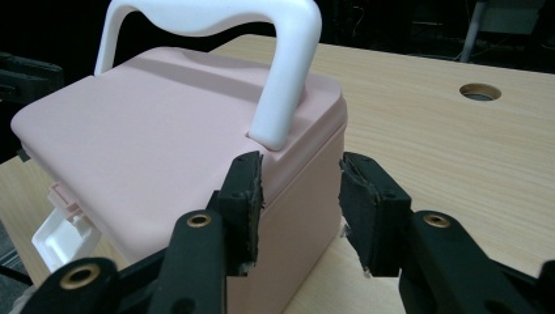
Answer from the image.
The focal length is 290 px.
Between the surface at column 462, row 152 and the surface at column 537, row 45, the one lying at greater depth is the surface at column 537, row 45.
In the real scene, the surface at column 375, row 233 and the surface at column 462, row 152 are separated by thirty-one centimetres, point to point.
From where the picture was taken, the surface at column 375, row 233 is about seven centimetres away.
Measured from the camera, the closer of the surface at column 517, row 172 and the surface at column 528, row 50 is the surface at column 517, row 172.
